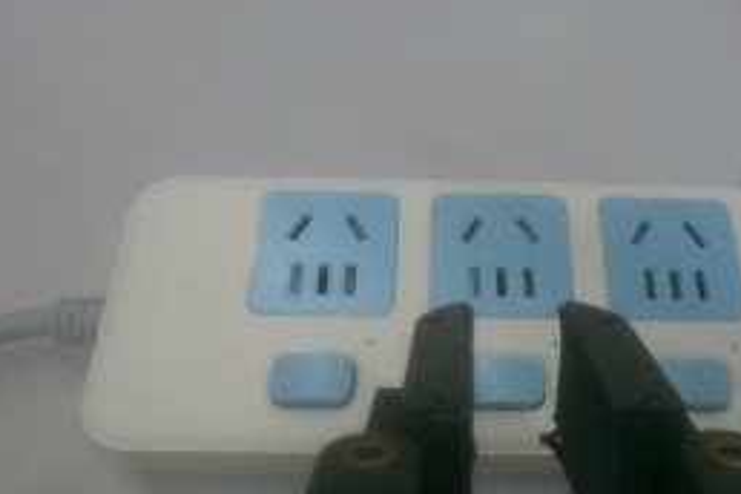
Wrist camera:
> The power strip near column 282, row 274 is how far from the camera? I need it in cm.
I'd say 14.7 centimetres.
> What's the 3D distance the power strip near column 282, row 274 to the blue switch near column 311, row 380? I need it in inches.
~1.1 inches
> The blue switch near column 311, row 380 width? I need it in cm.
About 1.1 centimetres, judging by the image.
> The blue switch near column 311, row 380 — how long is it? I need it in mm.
Around 18 millimetres long.
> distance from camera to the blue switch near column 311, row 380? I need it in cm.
The camera is 13.5 centimetres from the blue switch near column 311, row 380.
